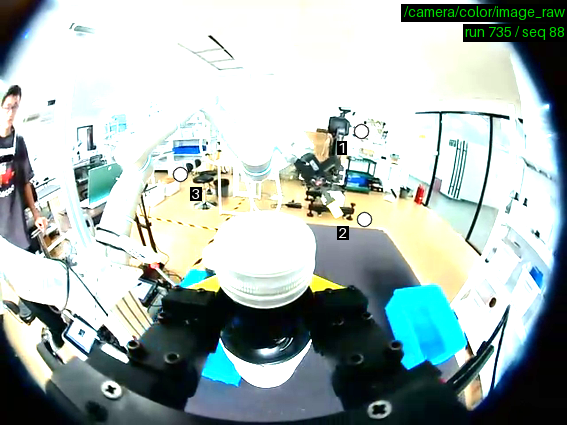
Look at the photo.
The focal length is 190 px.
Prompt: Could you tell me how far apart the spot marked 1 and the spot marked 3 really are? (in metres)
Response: 4.50 m

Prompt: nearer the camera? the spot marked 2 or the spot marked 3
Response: The spot marked 2

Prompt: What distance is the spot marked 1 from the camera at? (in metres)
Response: 3.95 m

